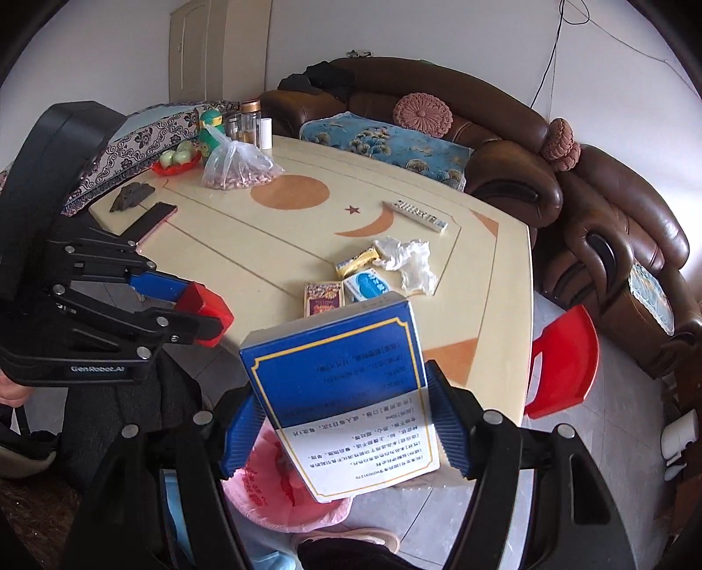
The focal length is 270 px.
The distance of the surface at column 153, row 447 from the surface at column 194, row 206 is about 65.6 cm.
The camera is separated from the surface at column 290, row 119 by 132.8 cm.
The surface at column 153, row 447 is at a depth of 6.1 cm.
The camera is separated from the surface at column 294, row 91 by 130.8 cm.
